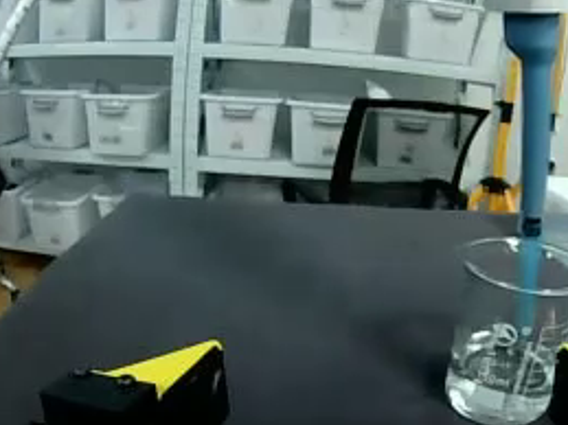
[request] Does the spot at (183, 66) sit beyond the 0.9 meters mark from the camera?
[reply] Yep
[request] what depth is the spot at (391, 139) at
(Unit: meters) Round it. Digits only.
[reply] 1.2
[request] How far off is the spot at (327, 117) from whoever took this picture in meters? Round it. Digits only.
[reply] 1.6
